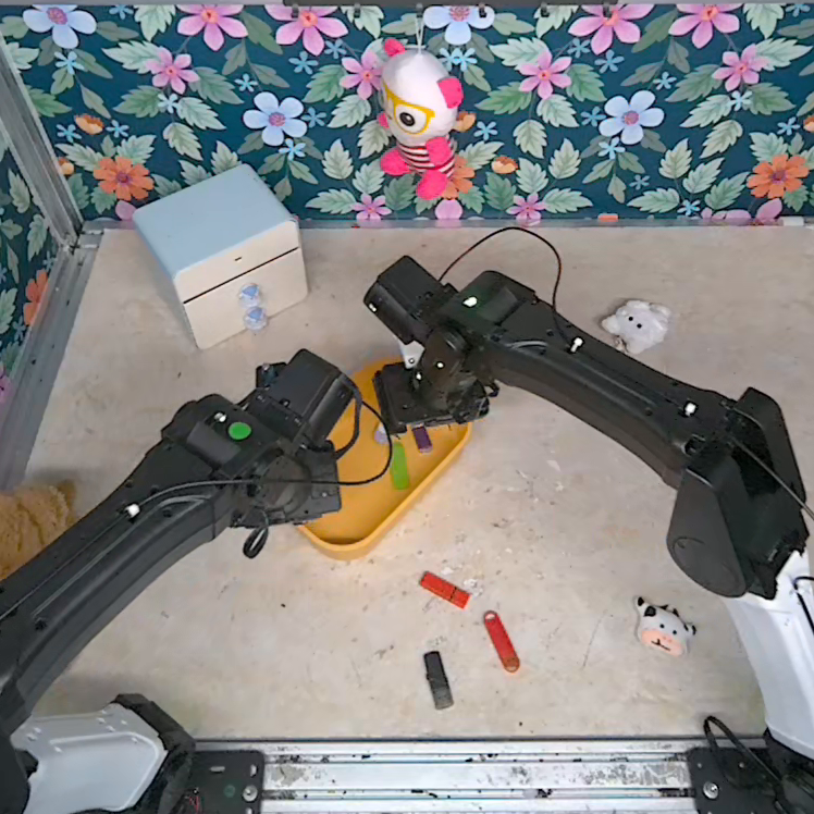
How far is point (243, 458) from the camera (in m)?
0.543
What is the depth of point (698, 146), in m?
1.165
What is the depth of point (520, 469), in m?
0.968
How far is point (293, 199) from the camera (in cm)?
122.9
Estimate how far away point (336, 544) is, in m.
0.849
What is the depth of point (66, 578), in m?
0.459
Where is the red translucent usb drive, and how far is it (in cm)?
(503, 643), 84.2 cm
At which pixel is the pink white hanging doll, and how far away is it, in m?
(423, 115), 0.991 m
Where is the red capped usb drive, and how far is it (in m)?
(460, 599), 0.866 m
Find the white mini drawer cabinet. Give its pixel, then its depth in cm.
(232, 248), 98.5 cm
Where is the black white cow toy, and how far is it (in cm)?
(663, 627), 83.1 cm
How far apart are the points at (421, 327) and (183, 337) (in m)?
0.488
